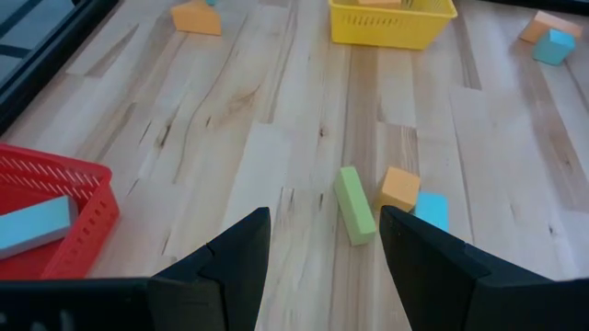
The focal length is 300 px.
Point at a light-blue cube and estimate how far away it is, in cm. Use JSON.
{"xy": [555, 45], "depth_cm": 38.4}
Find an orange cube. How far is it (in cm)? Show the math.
Location: (399, 189)
Edge pixels: (382, 187), (416, 199)
Apparent span = sqrt((416 - 382)^2 + (199 - 187)^2) = 36 px
Actual span: about 2.9 cm
Depth = focal length * actual span / apparent span = 300 * 2.9 / 36 = 24.2 cm
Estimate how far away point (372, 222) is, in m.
0.232
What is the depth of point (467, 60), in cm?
39.4
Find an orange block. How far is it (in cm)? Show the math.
Location: (197, 18)
Edge pixels: (172, 17), (219, 17)
Apparent span = 219 - 172 = 47 px
Actual span: about 6.0 cm
Depth = focal length * actual span / apparent span = 300 * 6.0 / 47 = 38.3 cm
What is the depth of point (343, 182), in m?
0.251
